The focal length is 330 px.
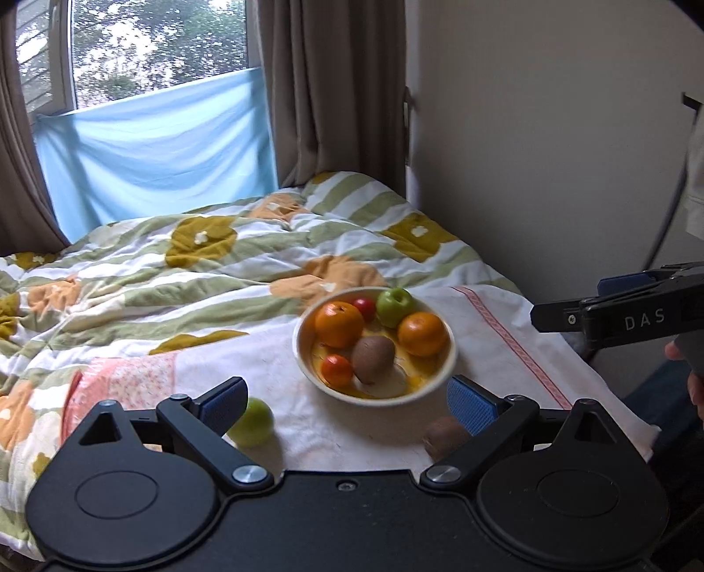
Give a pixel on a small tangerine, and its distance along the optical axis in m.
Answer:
(336,369), 0.353 m

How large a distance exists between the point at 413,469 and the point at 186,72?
172.5 cm

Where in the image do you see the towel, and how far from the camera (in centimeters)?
(492, 334), 44.1 centimeters

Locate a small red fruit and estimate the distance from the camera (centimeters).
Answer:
[364,308], 45.0 centimeters

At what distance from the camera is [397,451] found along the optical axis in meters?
0.314

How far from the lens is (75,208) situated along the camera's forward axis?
114.0 centimetres

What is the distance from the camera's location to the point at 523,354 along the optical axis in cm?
40.9

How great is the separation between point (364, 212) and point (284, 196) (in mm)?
356

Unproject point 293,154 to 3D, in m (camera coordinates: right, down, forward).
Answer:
(-0.222, -0.630, 1.252)

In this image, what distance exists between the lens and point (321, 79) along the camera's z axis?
1028mm

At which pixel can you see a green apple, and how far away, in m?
(394, 304), 0.420 m

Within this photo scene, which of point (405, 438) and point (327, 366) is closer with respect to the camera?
point (405, 438)

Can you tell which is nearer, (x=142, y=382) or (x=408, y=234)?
(x=142, y=382)

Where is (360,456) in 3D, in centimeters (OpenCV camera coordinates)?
(1.4, 15.4, 31.0)

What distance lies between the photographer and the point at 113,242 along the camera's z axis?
1012 millimetres

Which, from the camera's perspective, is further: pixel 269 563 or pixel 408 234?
pixel 408 234

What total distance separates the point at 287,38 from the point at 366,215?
773 millimetres

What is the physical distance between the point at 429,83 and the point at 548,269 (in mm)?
878

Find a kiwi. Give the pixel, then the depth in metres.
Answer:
(373, 359), 0.359 metres

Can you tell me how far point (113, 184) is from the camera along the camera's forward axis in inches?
46.25

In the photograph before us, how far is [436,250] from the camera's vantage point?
0.907 meters

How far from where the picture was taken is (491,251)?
110.3cm
